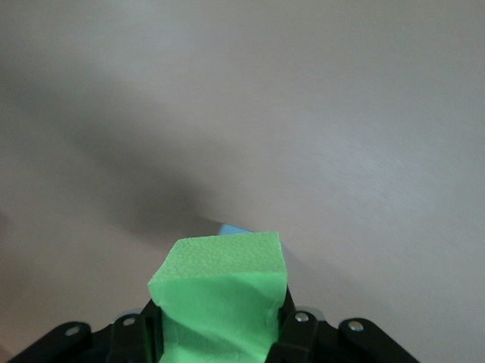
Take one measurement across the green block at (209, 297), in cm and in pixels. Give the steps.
Physical size ≈ 5.7 cm
Edge pixels: (151, 297), (284, 297)
Apparent size = 284 − 151 = 133 px
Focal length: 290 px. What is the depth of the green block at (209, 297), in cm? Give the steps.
Depth = focal length × physical size ÷ apparent size = 290 × 5.7 ÷ 133 = 12.4 cm
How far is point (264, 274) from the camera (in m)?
0.120
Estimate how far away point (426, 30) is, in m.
0.281
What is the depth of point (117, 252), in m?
0.317
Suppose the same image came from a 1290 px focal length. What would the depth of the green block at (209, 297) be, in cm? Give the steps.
Depth = focal length × physical size ÷ apparent size = 1290 × 5.7 ÷ 133 = 55.3 cm
